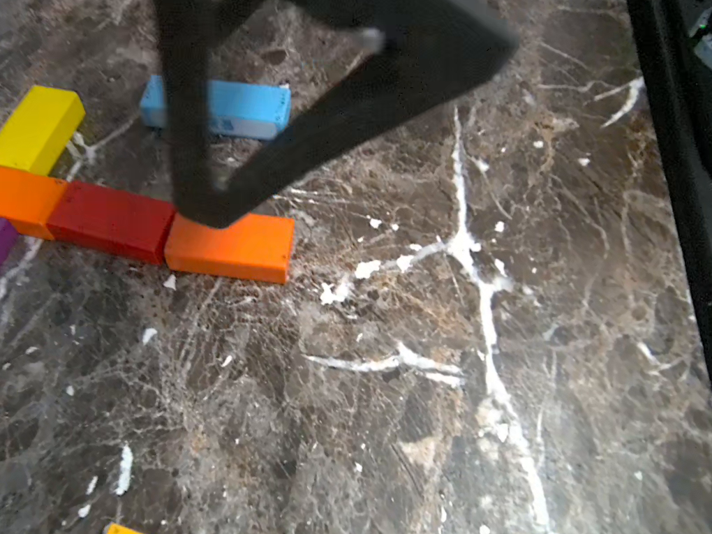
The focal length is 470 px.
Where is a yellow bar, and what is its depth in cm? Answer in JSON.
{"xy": [30, 142], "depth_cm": 26.4}
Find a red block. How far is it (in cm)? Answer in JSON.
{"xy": [109, 220], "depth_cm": 23.8}
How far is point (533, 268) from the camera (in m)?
0.240
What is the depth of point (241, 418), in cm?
20.6
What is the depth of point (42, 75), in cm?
31.2
